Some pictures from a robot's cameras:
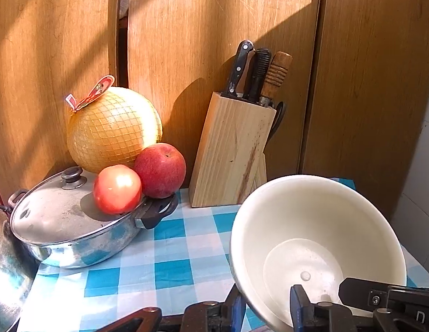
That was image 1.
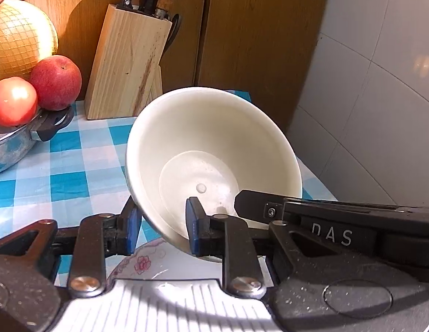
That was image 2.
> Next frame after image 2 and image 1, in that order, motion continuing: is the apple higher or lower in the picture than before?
lower
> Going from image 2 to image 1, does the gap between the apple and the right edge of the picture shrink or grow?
shrink
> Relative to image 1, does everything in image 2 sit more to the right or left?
left
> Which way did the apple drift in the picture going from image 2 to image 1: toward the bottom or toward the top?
toward the bottom
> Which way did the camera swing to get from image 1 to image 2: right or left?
right
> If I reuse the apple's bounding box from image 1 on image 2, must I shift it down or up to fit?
up
